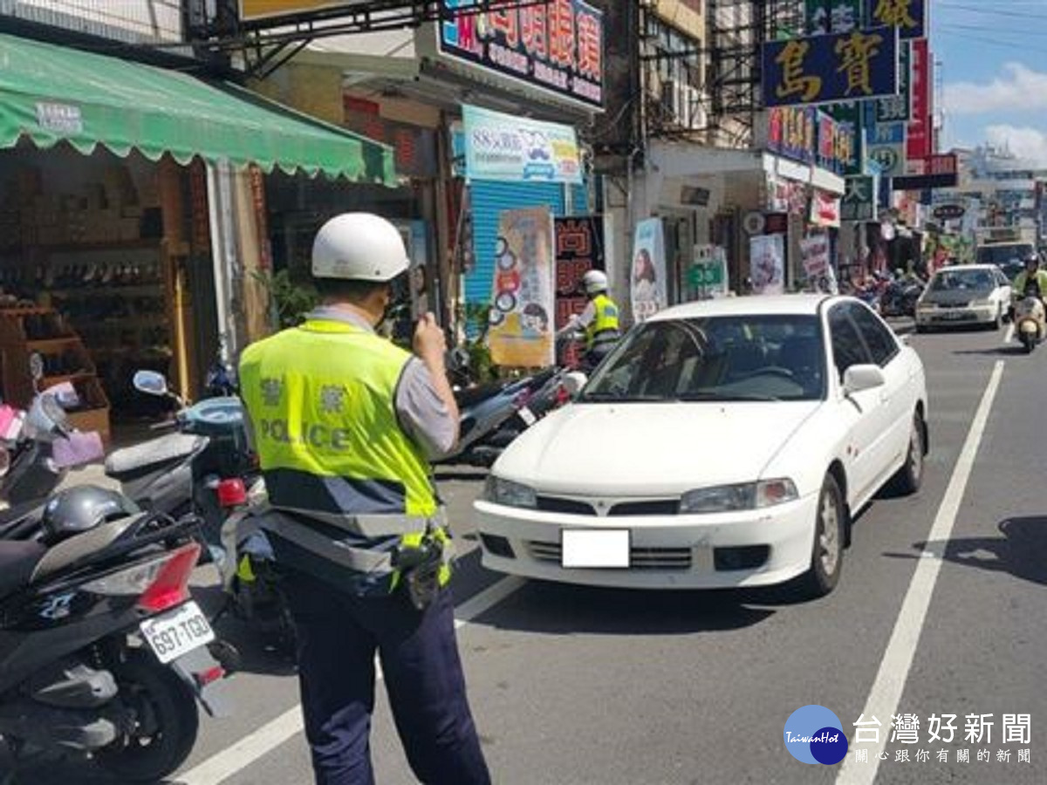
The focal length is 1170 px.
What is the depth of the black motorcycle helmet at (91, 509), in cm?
388.9
